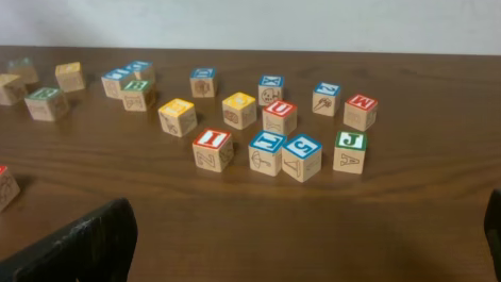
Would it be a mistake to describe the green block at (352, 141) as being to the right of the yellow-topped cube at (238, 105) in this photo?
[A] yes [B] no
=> [B] no
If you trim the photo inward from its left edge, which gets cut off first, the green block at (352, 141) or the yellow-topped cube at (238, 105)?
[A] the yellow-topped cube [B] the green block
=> [A] the yellow-topped cube
